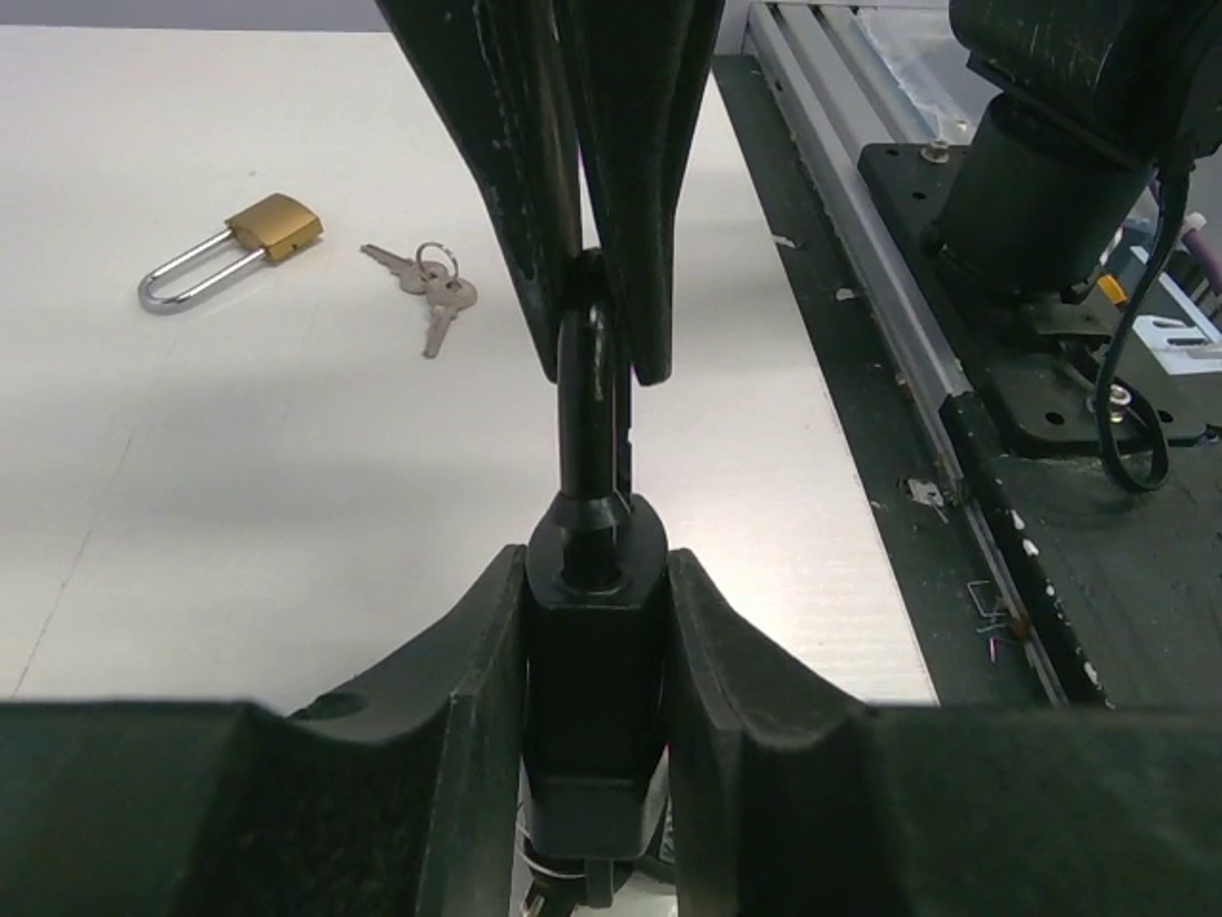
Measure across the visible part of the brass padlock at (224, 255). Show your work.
Actual size ~ 7.3 cm
Opposite edges: (140, 301), (308, 210)
Size in pixels = sqrt((308 - 140)**2 + (301 - 210)**2) = 191 px
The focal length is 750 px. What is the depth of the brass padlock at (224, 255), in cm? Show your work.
Distance = focal length * actual size / size in pixels = 750 * 7.3 / 191 = 28.7 cm
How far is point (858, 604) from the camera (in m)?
0.215
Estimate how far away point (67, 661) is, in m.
0.192
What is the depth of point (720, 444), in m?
0.252
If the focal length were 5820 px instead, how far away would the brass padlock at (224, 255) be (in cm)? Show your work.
Distance = focal length * actual size / size in pixels = 5820 * 7.3 / 191 = 222.4 cm
